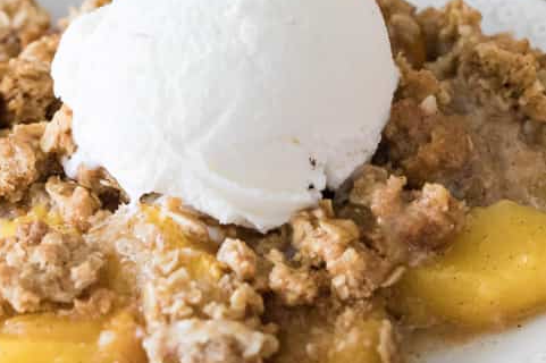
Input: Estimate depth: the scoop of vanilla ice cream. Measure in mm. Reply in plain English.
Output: The camera's distance to the scoop of vanilla ice cream comes out to 435 millimetres.
